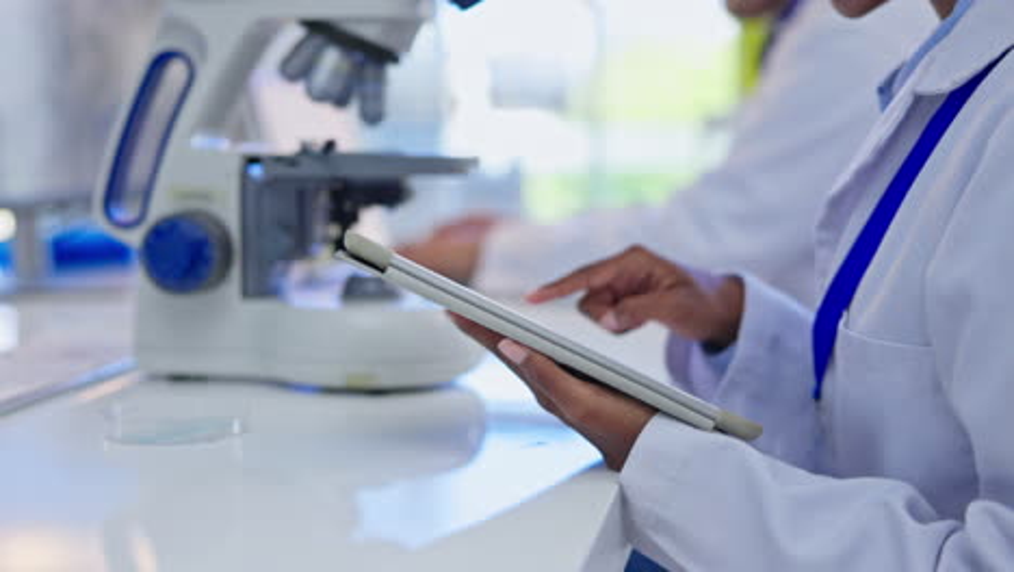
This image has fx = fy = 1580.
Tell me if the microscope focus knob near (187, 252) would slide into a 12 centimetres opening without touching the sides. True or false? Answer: true
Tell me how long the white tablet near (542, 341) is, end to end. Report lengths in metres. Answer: 0.228 metres
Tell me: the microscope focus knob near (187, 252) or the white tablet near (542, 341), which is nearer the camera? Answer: the white tablet
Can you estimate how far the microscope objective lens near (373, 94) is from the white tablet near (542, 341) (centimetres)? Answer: 31.6 centimetres
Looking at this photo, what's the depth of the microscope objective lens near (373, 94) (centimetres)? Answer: 105.8 centimetres
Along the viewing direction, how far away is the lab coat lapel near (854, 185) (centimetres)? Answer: 96.1 centimetres
